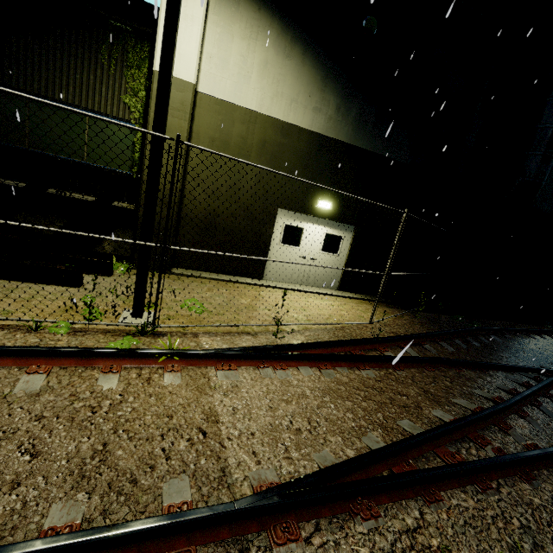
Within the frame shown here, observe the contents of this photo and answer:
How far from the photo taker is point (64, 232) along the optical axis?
3881 millimetres

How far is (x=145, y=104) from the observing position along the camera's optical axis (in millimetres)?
8578

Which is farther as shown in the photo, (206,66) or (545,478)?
(206,66)

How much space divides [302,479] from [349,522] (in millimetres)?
486

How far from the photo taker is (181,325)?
4.93m

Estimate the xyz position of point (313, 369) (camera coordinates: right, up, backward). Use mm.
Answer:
(586, -1483, -4414)

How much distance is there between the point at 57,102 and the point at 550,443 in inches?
526

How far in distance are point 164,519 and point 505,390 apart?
19.4 ft

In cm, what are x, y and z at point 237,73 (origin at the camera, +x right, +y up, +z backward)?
(-109, 560, -765)

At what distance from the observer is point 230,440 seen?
277 cm

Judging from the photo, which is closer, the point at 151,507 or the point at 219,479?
the point at 151,507

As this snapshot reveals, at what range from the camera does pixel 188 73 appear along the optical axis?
273 inches

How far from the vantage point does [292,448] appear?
9.32 ft

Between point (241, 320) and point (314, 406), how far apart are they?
116 inches

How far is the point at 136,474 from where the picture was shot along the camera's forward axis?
7.34 ft

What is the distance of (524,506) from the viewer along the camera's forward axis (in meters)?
2.78

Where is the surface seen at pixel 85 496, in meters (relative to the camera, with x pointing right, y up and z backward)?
(-1.38, -1.60, -2.01)

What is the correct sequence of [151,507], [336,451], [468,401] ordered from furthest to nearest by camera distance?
[468,401] > [336,451] > [151,507]

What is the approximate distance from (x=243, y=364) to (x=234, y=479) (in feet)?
5.67

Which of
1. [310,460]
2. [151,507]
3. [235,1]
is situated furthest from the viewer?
[235,1]

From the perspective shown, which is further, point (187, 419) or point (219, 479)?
point (187, 419)

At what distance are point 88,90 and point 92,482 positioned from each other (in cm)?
1023

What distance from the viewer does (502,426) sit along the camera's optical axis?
3891mm
